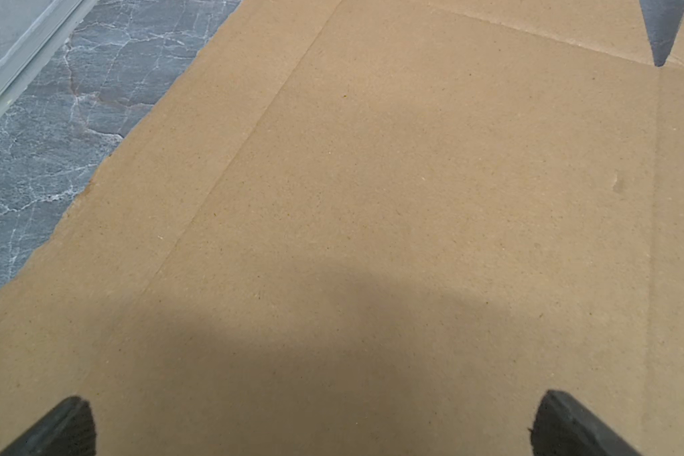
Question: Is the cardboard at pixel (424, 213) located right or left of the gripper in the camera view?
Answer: Right

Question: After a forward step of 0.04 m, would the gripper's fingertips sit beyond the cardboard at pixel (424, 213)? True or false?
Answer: False

